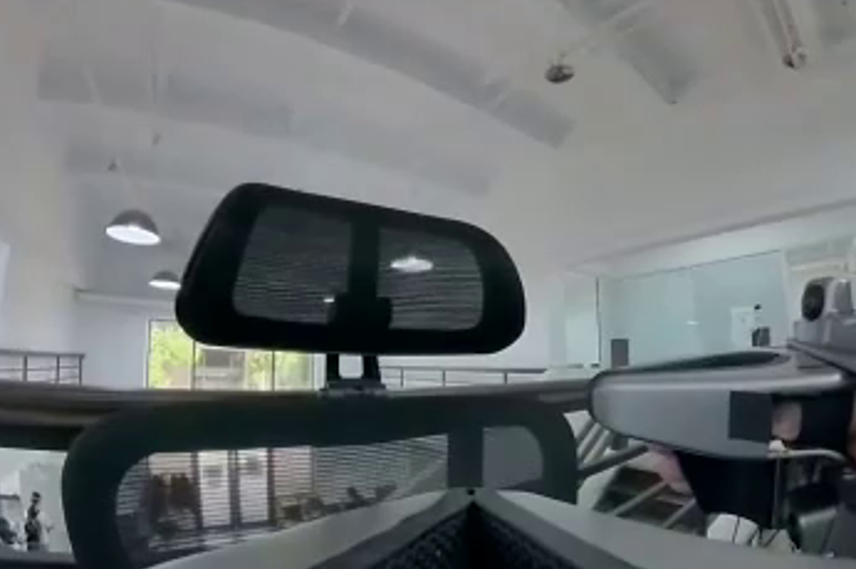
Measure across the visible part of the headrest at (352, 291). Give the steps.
True span ≈ 17.1 cm
Endpoints: (341, 354), (369, 205)
Span in the image = √((369 − 341)² + (354 − 205)²) = 152 px
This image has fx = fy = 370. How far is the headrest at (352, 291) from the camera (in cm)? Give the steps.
Distance from the camera = focal length × true span ÷ span in the image = 370 × 17.1 ÷ 152 = 41.6 cm
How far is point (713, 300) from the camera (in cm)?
410.0
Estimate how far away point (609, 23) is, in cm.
240.3
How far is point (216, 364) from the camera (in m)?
4.297
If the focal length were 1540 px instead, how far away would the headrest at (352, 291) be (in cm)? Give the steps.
Distance from the camera = focal length × true span ÷ span in the image = 1540 × 17.1 ÷ 152 = 173.3 cm
